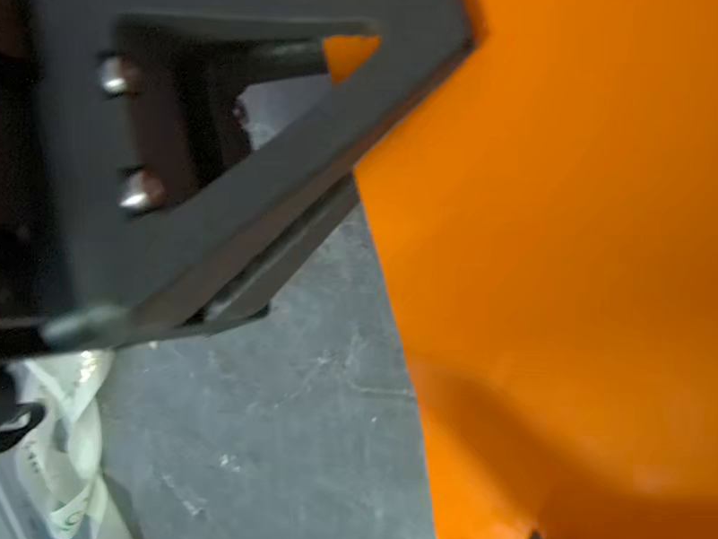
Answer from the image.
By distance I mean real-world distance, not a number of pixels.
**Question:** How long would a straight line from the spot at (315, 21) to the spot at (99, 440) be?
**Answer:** about 30.8 cm

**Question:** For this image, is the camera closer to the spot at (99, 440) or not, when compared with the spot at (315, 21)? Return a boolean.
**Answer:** false

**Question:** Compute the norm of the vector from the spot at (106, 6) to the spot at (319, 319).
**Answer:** about 12.6 cm

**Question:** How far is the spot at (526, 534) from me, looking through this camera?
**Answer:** about 12.6 cm

